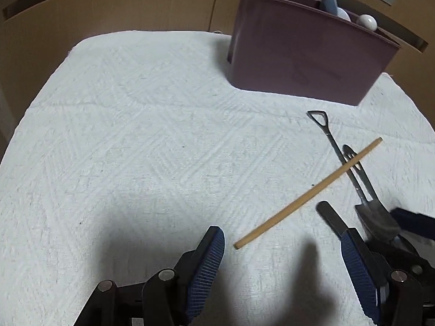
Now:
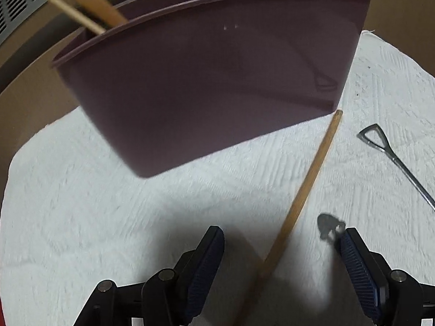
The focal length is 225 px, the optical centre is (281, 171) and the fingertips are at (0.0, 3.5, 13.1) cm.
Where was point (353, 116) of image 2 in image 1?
[367, 112]
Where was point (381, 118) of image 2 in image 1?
[383, 121]
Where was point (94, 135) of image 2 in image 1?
[193, 53]
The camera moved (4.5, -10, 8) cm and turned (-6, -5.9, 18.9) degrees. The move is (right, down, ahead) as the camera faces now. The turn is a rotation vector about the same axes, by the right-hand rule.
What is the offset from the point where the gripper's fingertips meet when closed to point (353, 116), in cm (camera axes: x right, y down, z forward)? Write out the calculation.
Same point in image 1: (367, 112)
Lens distortion: too large to triangulate
Estimated depth ≈ 18.2 cm
Right of the camera ≈ 6.2 cm
Down from the camera ≈ -4.7 cm
From the fingertips = (right, down, depth) - fingertips = (6.2, -4.7, 18.2) - (0.0, 3.5, 13.1) = (6.2, -8.2, 5.1) cm
Between the fingers? no
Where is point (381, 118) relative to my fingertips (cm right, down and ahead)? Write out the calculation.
Same point in image 1: (383, 121)
Lens distortion: too large to triangulate
Estimated depth ≈ 18.4 cm
Right of the camera ≈ 9.0 cm
Down from the camera ≈ -4.8 cm
From the fingertips = (right, down, depth) - fingertips = (9.0, -4.8, 18.4) - (0.0, 3.5, 13.1) = (9.0, -8.3, 5.3) cm
Between the fingers? no
